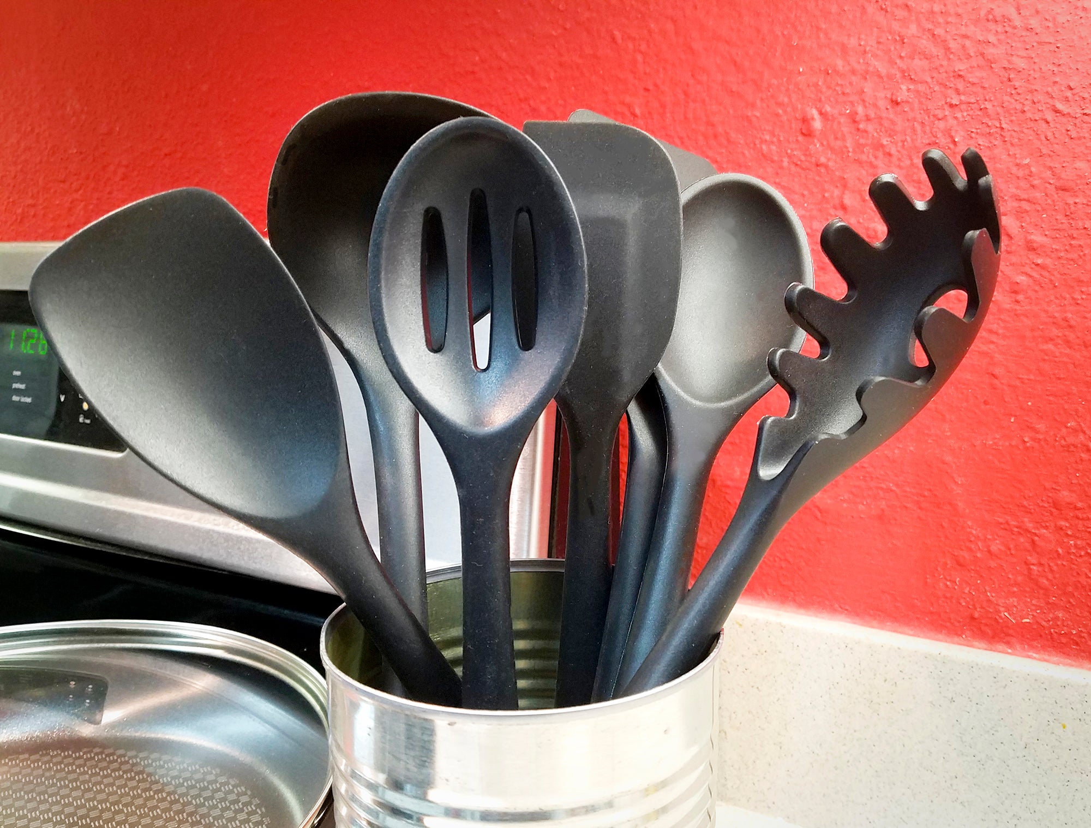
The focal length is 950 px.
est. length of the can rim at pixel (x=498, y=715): 0.152 meters.
